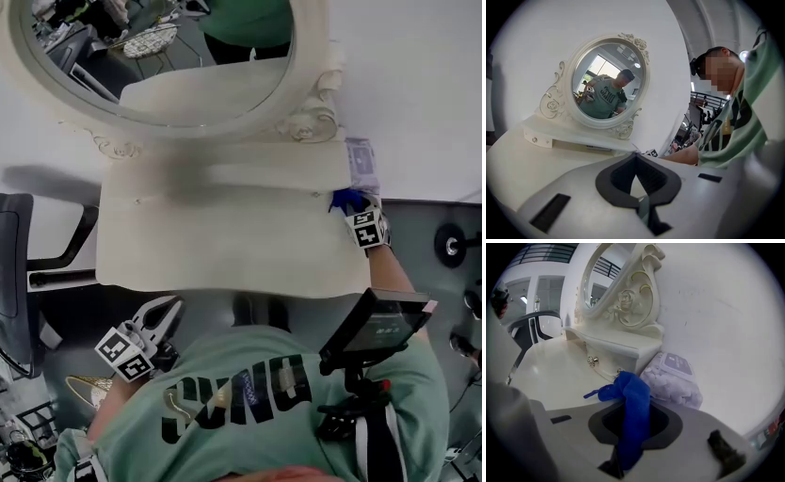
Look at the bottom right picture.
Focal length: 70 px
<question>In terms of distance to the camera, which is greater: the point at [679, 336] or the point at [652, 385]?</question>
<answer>The point at [679, 336] lies farther out.</answer>
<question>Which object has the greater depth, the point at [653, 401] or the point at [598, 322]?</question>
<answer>It's the point at [598, 322].</answer>
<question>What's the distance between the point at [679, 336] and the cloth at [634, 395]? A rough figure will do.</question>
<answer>Just about 7 in.</answer>
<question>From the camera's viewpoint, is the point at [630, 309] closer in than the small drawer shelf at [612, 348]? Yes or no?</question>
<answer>No.</answer>
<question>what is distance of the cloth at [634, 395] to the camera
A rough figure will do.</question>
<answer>It's roughly 3 in from the lens.</answer>
